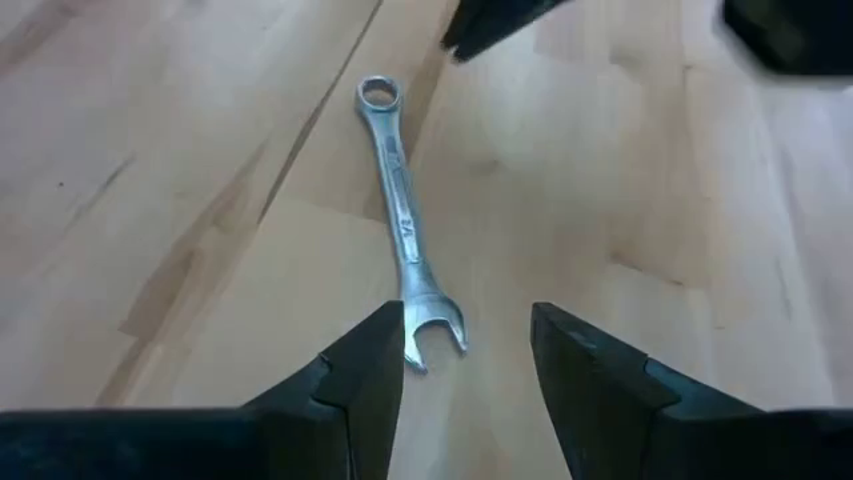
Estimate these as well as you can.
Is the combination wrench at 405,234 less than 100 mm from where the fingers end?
yes

